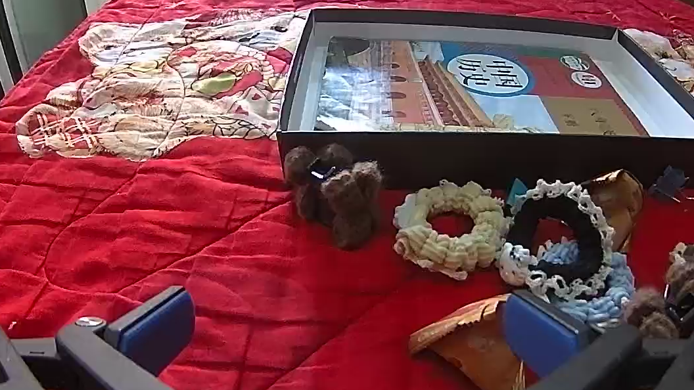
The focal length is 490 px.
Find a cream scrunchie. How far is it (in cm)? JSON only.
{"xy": [451, 256], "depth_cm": 23.0}
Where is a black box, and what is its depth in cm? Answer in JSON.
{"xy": [638, 93], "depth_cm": 38.5}
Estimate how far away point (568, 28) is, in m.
0.441
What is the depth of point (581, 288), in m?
0.208
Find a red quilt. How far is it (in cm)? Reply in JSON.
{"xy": [21, 241], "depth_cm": 25.1}
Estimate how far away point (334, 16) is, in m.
0.441
